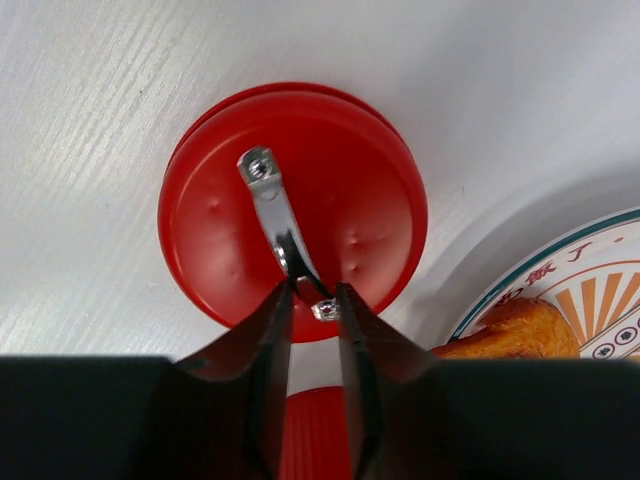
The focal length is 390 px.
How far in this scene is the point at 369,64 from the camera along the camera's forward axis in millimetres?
144

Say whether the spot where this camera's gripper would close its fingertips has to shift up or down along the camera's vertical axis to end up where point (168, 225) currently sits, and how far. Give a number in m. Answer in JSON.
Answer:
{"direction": "up", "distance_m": 0.026}

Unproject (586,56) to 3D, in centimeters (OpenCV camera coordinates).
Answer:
(10.3, -7.3, 14.9)

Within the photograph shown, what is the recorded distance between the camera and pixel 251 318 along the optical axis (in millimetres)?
106

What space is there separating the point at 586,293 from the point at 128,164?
0.221 meters

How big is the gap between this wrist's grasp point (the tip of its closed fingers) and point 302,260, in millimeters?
17

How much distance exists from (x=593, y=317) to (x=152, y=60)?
0.777ft

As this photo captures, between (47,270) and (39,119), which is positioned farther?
(47,270)

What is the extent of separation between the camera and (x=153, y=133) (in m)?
0.148

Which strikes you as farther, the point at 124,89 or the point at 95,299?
the point at 95,299

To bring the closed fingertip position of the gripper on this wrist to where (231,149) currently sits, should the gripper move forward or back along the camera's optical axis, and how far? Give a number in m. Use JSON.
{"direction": "back", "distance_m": 0.024}

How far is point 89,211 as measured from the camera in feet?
0.520

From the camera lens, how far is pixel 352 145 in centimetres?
12.8

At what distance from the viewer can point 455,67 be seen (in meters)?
0.147

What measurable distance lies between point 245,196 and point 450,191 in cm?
9.0

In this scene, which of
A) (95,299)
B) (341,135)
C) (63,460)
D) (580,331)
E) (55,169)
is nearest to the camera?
(63,460)

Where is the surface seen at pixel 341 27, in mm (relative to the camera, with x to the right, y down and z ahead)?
(7, -77, 138)

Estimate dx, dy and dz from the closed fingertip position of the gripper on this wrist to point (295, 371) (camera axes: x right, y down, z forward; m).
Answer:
(-0.012, 0.048, 0.057)

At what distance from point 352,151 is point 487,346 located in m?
0.108

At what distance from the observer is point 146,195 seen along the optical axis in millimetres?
158

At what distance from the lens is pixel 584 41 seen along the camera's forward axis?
147 mm

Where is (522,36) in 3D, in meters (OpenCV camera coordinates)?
(0.075, -0.078, 0.144)

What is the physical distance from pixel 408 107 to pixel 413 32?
2.6 cm

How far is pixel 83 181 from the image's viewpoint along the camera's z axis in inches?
6.02

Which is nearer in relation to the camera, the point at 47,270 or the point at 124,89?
the point at 124,89

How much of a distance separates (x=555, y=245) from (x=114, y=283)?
191 millimetres

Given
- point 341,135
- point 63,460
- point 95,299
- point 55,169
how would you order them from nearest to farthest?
point 63,460, point 341,135, point 55,169, point 95,299
